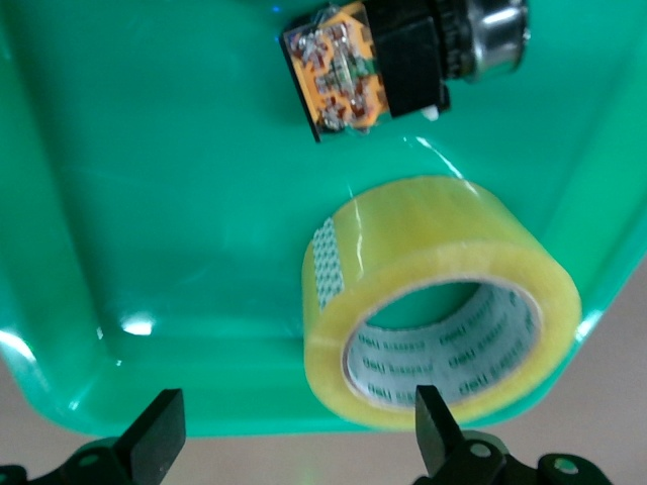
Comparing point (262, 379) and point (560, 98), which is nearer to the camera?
point (560, 98)

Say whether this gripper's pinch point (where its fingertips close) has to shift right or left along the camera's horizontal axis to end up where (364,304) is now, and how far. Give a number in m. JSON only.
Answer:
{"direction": "right", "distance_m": 0.024}

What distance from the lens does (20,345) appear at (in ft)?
0.516

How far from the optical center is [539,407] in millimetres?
282

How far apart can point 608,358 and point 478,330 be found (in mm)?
125

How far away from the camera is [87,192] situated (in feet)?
0.501

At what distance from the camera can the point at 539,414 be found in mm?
288

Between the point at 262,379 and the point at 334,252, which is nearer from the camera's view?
the point at 334,252

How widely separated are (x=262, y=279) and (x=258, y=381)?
0.068m

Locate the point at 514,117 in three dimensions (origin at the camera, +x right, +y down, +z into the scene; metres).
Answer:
(0.073, -0.050, 0.151)

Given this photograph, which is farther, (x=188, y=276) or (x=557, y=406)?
(x=557, y=406)

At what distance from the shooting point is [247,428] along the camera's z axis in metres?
0.210

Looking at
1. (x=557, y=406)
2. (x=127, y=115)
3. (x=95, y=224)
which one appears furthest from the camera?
(x=557, y=406)

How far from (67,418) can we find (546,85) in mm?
255

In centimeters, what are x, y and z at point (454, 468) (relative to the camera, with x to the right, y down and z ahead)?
(3.1, 5.4, 9.5)

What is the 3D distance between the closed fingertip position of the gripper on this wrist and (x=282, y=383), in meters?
0.060

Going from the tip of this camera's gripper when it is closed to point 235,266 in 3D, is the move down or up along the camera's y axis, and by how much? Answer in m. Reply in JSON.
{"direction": "up", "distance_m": 0.053}

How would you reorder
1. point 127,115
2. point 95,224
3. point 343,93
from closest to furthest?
point 343,93, point 127,115, point 95,224

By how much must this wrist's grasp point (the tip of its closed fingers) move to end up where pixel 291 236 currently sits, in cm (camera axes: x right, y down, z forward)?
(-0.5, -6.7, 1.0)

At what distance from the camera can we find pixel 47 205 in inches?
5.85

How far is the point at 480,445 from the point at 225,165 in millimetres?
126

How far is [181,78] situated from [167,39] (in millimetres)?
12

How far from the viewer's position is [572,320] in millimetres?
152

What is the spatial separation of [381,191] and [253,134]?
5.6 cm

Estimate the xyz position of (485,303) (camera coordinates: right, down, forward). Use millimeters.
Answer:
(80, 29, 197)

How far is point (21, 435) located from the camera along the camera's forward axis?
245 millimetres

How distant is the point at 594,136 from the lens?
6.21 inches
